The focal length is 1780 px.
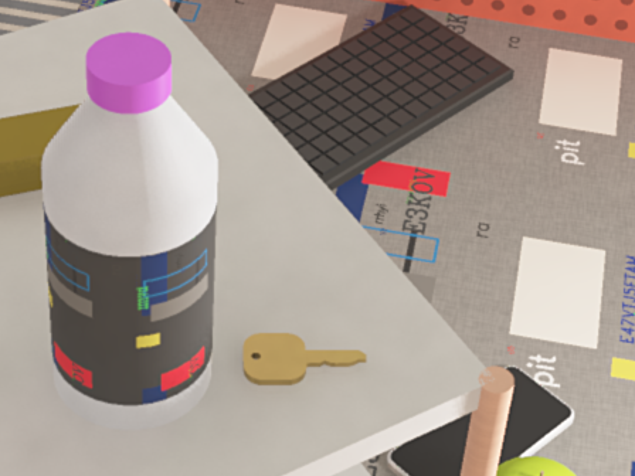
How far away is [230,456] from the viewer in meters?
0.706

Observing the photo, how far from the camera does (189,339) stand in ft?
2.268

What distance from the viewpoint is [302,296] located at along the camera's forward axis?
0.772m

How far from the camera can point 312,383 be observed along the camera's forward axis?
2.416 ft

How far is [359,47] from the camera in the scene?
5.287 ft

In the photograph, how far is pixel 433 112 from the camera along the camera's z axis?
155.6 centimetres

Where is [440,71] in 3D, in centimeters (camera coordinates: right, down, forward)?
(11.0, -15.0, 159.4)

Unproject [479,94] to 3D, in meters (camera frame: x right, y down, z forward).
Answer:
(0.145, -0.129, 1.587)

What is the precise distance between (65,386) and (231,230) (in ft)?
0.404

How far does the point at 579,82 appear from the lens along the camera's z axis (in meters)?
1.621

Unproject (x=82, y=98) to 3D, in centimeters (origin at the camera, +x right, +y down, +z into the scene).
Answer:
(-11.3, -6.7, 85.8)

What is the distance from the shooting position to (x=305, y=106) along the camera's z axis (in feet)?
5.073

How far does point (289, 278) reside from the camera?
779 mm

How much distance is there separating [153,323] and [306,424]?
8.6 cm

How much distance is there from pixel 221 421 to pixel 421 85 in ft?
2.930
